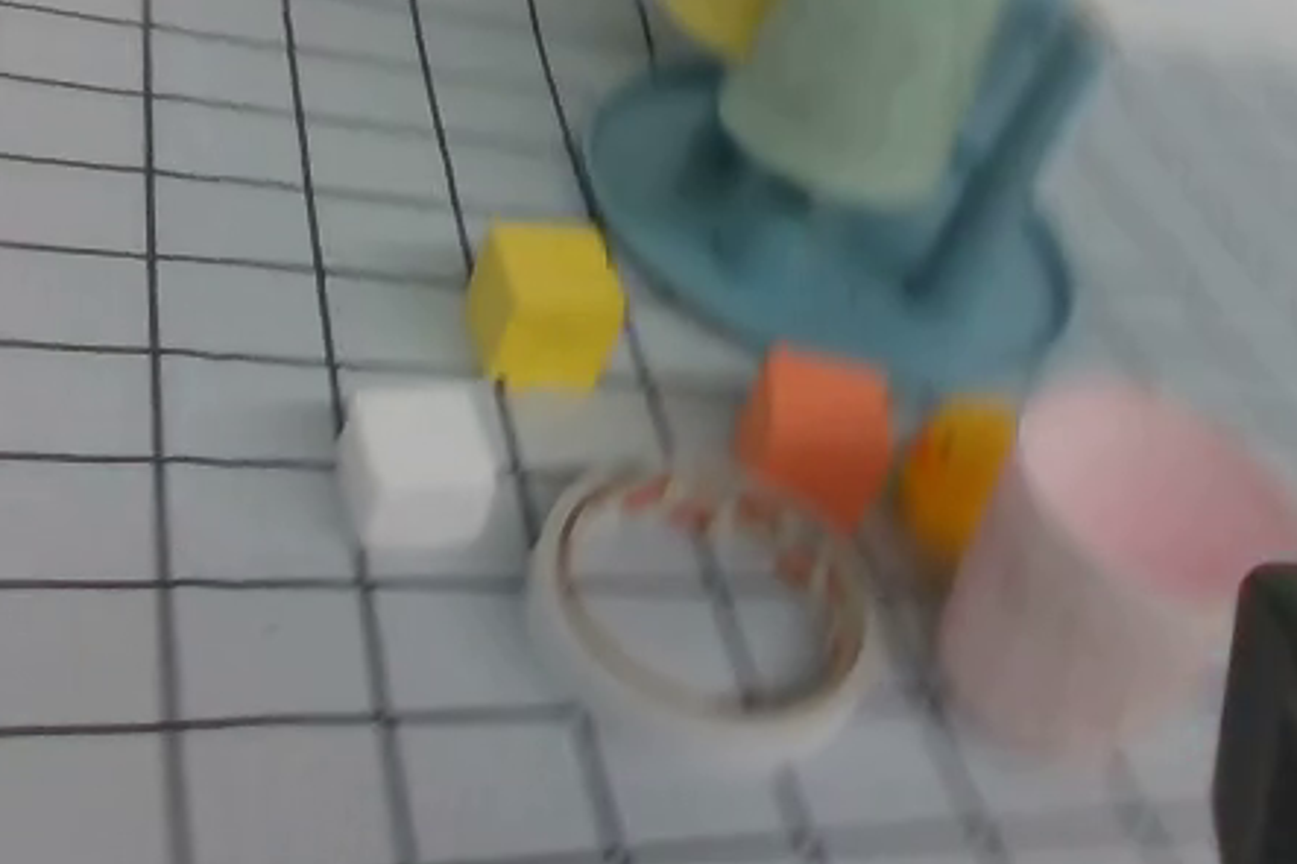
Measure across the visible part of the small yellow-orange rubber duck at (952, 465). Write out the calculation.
True size ≈ 4.7 cm
Edges: (916, 547), (982, 400)
Size in the image = √((982 − 916)² + (547 − 400)²) = 161 px
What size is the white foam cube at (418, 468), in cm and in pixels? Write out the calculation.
True size ≈ 4.2 cm
Edges: (413, 381), (423, 545)
Size in the image = √((423 − 413)² + (545 − 381)²) = 164 px
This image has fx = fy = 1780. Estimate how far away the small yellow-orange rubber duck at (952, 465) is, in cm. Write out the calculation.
Depth = focal length × true size / size in the image = 1780 × 4.7 / 161 = 52.0 cm
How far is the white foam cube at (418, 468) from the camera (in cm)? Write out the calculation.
Depth = focal length × true size / size in the image = 1780 × 4.2 / 164 = 45.6 cm
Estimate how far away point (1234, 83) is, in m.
0.856
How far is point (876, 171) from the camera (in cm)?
54.3
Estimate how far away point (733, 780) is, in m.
0.431
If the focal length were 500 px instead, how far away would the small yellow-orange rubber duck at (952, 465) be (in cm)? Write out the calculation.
Depth = focal length × true size / size in the image = 500 × 4.7 / 161 = 14.6 cm
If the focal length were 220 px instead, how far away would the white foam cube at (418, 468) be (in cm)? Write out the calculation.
Depth = focal length × true size / size in the image = 220 × 4.2 / 164 = 5.6 cm
